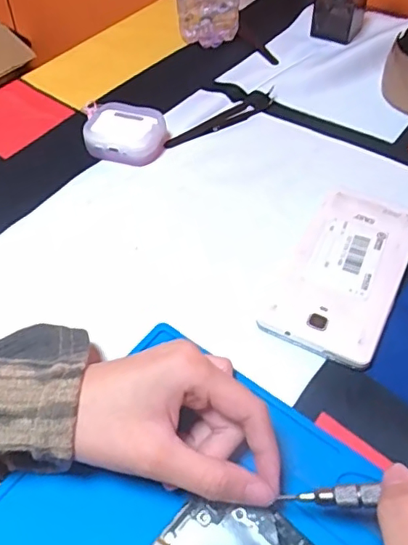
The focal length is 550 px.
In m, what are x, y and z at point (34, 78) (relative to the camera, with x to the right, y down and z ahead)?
(-0.176, -0.201, 0.554)

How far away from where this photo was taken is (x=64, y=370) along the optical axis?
0.911ft

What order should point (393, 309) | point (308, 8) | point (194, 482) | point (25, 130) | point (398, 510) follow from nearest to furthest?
point (398, 510) → point (194, 482) → point (393, 309) → point (25, 130) → point (308, 8)

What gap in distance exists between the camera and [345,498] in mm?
255

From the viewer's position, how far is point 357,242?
1.266 feet

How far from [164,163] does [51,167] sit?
0.094 metres

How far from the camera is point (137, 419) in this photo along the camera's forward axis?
264mm

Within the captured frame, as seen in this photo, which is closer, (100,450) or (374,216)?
(100,450)

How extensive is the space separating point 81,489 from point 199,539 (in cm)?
6.6

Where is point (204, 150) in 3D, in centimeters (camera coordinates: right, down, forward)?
(0.0, -10.6, 47.0)

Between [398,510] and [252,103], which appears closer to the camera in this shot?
[398,510]

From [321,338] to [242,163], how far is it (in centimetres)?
17.7

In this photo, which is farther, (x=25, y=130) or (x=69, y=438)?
(x=25, y=130)

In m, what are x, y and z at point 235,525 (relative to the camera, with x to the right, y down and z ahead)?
(0.015, 0.119, 0.273)

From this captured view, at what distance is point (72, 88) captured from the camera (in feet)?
1.893

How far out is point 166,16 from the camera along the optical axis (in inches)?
23.81

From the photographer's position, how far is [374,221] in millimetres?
397

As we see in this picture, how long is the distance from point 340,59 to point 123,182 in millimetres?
260

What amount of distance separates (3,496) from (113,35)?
0.500m

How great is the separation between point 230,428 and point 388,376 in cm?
10.8

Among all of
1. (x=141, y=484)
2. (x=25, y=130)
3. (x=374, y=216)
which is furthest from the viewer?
(x=25, y=130)

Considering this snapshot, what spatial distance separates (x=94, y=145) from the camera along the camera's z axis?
1.489 feet

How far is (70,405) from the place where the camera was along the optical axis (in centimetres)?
26.4
